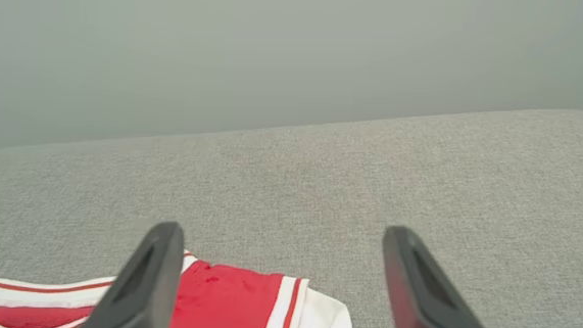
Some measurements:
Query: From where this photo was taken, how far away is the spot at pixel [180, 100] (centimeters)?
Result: Estimated at 71.2 cm.
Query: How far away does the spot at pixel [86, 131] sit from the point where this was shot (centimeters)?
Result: Roughly 75.3 cm.
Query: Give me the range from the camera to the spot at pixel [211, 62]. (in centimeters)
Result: The depth is 67.4 cm.
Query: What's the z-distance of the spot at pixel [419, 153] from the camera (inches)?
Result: Estimated at 17.6 in.
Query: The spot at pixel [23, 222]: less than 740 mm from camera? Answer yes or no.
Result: Yes
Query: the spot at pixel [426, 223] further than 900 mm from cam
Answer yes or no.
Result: No
